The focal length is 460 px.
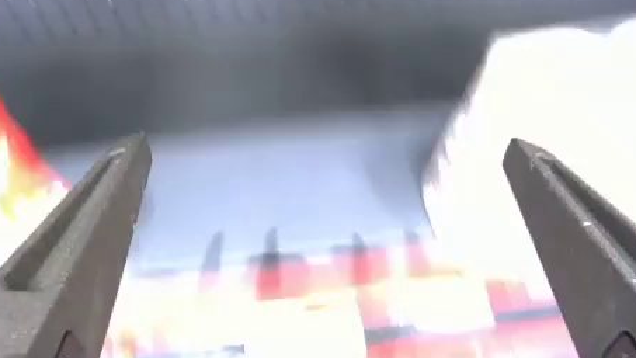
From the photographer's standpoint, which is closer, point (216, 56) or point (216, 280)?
point (216, 280)

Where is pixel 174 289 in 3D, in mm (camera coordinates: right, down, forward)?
(-106, 81, 337)

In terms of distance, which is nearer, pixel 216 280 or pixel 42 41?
pixel 216 280

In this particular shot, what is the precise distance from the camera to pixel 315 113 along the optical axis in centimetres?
42.5

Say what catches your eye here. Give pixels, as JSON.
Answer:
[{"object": "white roll pack", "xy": [607, 122]}]

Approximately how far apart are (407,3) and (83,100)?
0.357 metres

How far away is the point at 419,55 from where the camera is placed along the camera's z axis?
1.535ft

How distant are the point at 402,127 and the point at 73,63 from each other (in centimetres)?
34.1

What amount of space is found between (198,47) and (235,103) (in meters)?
0.095

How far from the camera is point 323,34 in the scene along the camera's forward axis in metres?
0.485

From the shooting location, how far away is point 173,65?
18.24 inches

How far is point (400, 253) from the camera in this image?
1.164 ft

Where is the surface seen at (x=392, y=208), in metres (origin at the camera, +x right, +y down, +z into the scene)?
(0.058, 0.023, 0.373)

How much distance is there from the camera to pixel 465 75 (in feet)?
1.484

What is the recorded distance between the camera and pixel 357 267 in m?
0.349

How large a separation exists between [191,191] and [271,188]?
66 mm

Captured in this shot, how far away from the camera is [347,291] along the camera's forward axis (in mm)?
341
